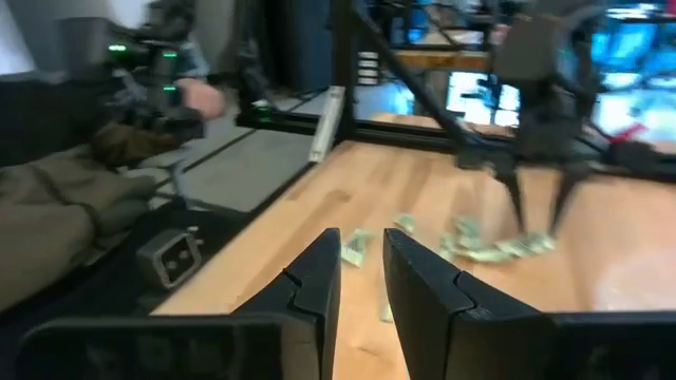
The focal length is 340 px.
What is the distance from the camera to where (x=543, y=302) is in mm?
321

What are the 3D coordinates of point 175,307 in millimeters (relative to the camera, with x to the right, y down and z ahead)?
(-156, 117, 333)

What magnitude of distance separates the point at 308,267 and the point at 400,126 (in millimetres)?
656

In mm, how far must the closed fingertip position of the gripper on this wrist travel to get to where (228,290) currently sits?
284

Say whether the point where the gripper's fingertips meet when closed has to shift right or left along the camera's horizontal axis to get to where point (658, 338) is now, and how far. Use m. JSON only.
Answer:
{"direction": "right", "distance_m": 0.023}

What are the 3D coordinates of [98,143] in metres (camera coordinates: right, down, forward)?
(-0.353, -0.066, 0.509)

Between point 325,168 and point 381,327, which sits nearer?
point 381,327

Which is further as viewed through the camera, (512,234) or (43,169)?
(43,169)

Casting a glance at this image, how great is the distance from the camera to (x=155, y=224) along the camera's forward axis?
1.503 feet

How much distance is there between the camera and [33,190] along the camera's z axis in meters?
0.41

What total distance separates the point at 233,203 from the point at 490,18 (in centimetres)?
138.8

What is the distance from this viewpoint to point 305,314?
0.06 meters

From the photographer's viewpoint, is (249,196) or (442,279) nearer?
(442,279)

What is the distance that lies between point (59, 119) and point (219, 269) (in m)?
0.35

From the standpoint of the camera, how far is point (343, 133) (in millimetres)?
681

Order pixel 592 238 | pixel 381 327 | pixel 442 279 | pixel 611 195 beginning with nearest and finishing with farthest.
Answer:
pixel 442 279, pixel 381 327, pixel 592 238, pixel 611 195

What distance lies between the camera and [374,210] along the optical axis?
0.47m

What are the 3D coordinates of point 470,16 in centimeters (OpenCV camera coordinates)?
(58.3, -74.2, 148.2)

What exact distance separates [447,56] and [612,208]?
1.25 metres

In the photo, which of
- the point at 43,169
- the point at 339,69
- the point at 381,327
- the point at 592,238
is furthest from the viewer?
the point at 339,69

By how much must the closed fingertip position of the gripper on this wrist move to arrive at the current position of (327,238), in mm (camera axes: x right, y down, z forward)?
(-13, -4, -10)

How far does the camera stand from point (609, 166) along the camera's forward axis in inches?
20.78

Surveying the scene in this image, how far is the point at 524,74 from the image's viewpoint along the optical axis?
12.42 inches

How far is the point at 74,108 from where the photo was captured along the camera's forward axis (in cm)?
50.6

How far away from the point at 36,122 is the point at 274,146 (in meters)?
0.36

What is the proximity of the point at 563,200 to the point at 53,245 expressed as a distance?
21.82 inches

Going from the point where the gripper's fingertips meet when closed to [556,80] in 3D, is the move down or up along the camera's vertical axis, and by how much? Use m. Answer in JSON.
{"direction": "up", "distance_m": 0.120}
